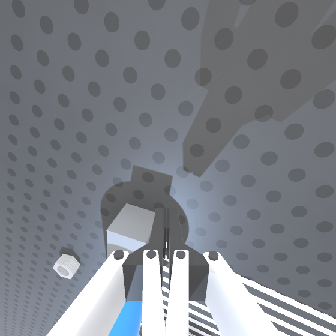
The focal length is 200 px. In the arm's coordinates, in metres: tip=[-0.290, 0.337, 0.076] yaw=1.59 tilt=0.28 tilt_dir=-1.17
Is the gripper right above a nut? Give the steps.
Nut: pixel (68, 265)
Going straight down, the gripper lands at: (176, 197)
Error right in the picture ≈ -0.125 m
Error up in the picture ≈ -0.117 m
Picture right, in the arm's axes = (cos(yaw), sin(yaw)) = (cos(1.59), sin(1.59)) = (-0.019, 1.000)
Picture up, in the arm's axes = (-sin(yaw), cos(yaw)) = (-1.000, -0.019)
Move = error right × picture right + error up × picture up = -0.125 × (-0.019, 1.000) + (-0.117) × (-1.000, -0.019) = (0.119, -0.123) m
New position = tip + move = (-0.290, 0.337) + (0.119, -0.123) = (-0.171, 0.214) m
Length of the move = √(0.119² + (-0.123)²) = 0.171 m
Lined up (within 0.02 m)? 0.171 ≥ 0.02, so no
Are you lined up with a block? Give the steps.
Block: pixel (129, 230)
Going straight down, the gripper lands at: (176, 197)
Error right in the picture ≈ -0.029 m
Error up in the picture ≈ -0.017 m
Picture right, in the arm's axes = (cos(yaw), sin(yaw)) = (cos(1.59), sin(1.59)) = (-0.019, 1.000)
Picture up, in the arm's axes = (-sin(yaw), cos(yaw)) = (-1.000, -0.019)
Move = error right × picture right + error up × picture up = -0.029 × (-0.019, 1.000) + (-0.017) × (-1.000, -0.019) = (0.018, -0.029) m
New position = tip + move = (-0.290, 0.337) + (0.018, -0.029) = (-0.272, 0.308) m
Length of the move = √(0.018² + (-0.029)²) = 0.034 m
Lined up (within 0.02 m)? 0.034 ≥ 0.02, so no
